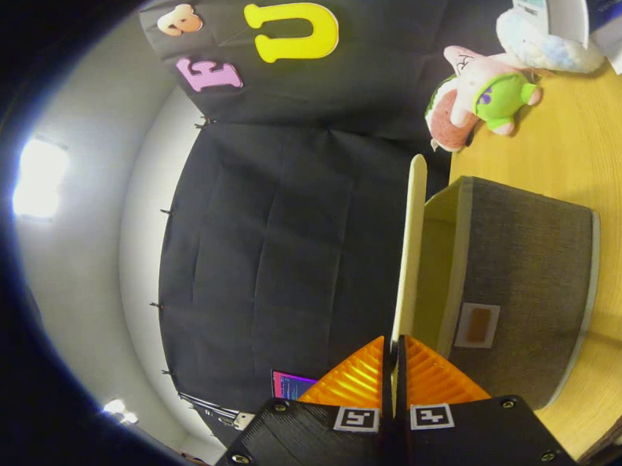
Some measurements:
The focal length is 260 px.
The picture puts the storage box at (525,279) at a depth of 138 mm.
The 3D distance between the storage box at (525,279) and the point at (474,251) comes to 53 mm.
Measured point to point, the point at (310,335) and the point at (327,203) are 682 mm apart.
